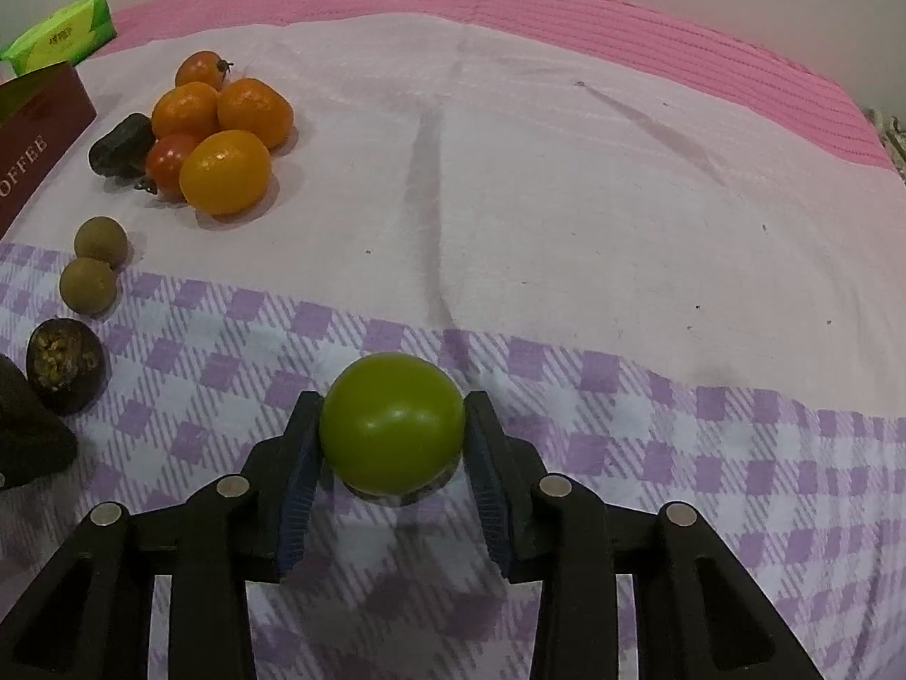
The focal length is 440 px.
Tell me how wide the green fruit at x=390, y=429 is.
A) 11.2cm
B) 3.5cm
C) 6.3cm
D) 19.9cm
Answer: B)
If you stretched a string from the dark round fruit at x=65, y=362 straight to the green fruit at x=390, y=429, how long would it be?
A) 7.3cm
B) 32.3cm
C) 19.7cm
D) 12.0cm
Answer: D)
Let me know the depth of the dark round fruit at x=65, y=362.
A) 12.3cm
B) 3.3cm
C) 5.1cm
D) 7.9cm
Answer: A)
Give me the depth of the green fruit at x=390, y=429.
A) 22.3cm
B) 14.6cm
C) 9.5cm
Answer: C)
